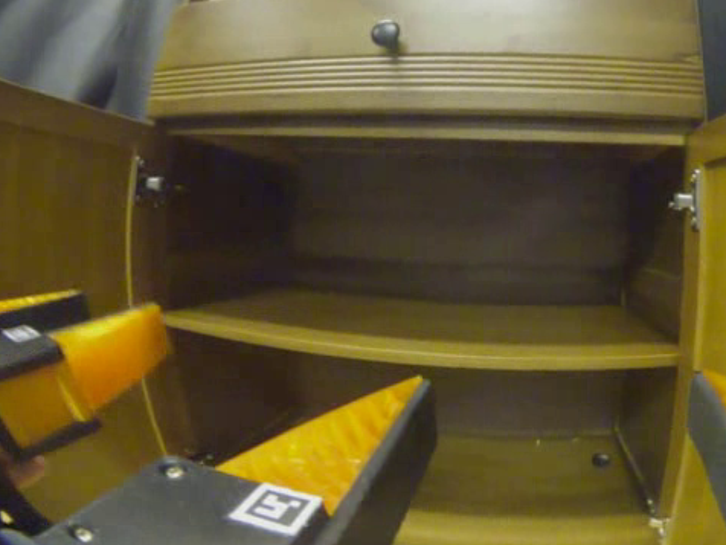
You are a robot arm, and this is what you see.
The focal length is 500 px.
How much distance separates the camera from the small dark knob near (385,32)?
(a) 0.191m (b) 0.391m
b
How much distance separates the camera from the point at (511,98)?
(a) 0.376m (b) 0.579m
a
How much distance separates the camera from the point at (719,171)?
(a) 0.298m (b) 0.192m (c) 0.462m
a
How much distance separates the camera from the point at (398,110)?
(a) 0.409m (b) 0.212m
a
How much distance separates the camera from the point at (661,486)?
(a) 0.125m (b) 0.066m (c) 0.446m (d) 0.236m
c
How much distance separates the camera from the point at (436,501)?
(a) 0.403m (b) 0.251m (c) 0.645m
c
